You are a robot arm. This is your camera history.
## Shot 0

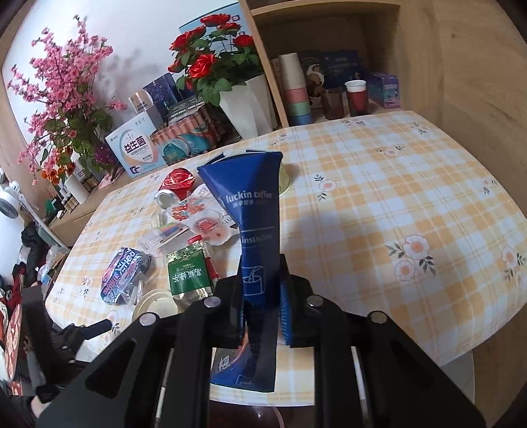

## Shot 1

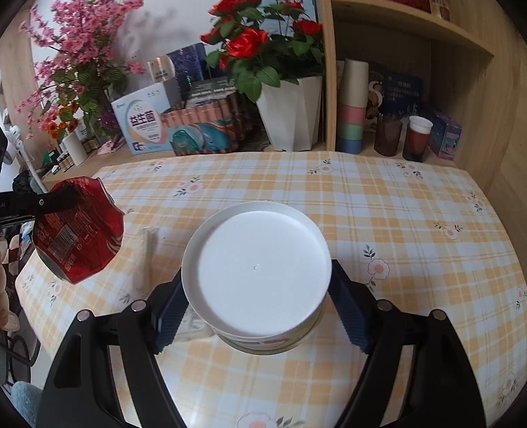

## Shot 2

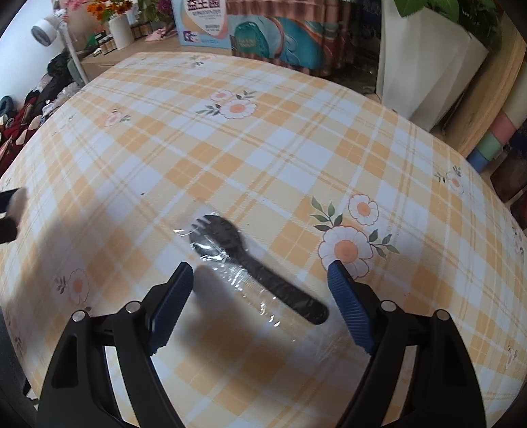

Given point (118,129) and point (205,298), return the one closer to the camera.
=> Point (205,298)
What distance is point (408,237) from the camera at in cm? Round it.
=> 14 centimetres
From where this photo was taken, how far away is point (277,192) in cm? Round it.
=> 15 centimetres
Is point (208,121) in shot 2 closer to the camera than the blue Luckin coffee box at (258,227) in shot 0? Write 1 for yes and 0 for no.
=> 0
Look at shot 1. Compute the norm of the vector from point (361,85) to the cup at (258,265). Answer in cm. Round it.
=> 44 centimetres
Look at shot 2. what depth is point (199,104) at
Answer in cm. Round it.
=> 21 centimetres
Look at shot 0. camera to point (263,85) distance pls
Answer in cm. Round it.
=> 51 centimetres
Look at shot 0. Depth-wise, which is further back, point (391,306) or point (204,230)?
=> Point (204,230)
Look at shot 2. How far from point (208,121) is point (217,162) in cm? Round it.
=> 6 centimetres
